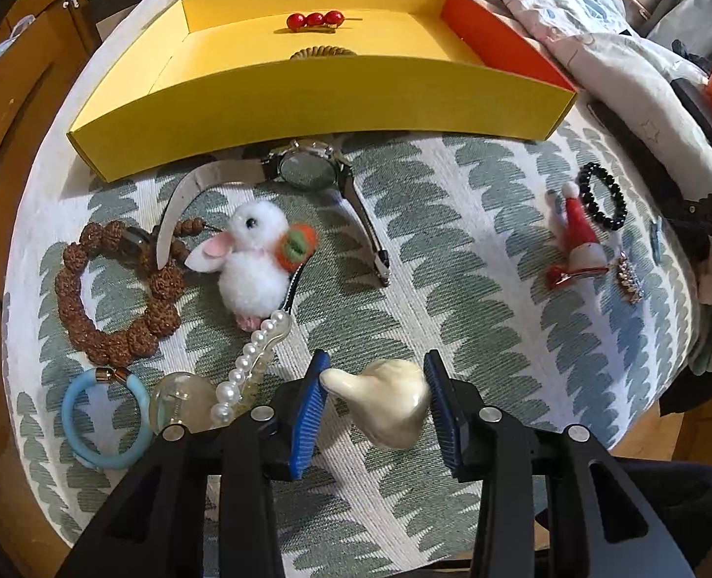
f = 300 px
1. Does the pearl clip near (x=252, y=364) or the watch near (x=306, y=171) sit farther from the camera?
The watch.
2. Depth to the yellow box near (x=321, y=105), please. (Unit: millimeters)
141mm.
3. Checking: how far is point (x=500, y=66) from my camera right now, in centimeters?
19.6cm.
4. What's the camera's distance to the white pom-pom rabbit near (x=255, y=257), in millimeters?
128mm.
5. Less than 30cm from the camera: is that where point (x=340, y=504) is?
Yes.
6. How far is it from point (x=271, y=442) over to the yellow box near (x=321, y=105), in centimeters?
15.6cm.
